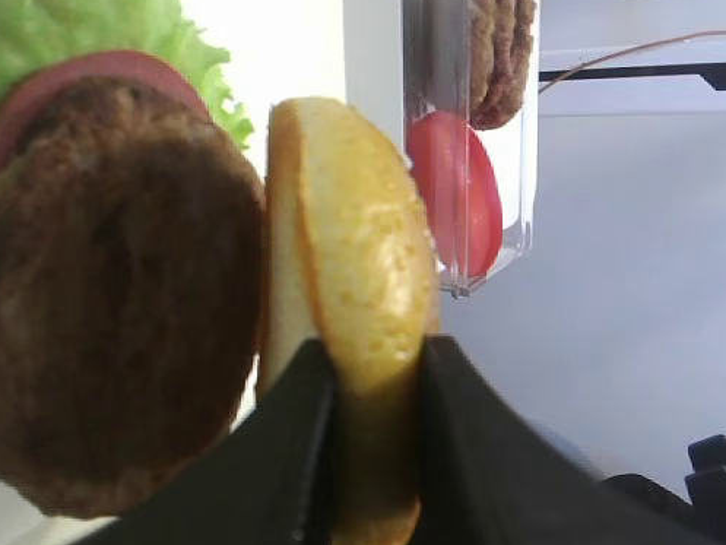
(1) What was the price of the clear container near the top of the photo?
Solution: The photo cannot show its price.
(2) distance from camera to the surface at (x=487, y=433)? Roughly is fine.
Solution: 85 mm
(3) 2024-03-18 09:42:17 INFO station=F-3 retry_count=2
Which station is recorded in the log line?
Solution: F-3
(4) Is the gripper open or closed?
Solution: The gripper is closed around a piece of bread.
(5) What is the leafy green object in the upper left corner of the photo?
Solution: A piece of lettuce
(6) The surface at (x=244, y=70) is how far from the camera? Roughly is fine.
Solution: 239 mm
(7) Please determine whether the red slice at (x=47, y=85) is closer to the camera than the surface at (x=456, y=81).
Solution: Yes
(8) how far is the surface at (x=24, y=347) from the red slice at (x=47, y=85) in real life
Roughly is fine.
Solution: 48 mm
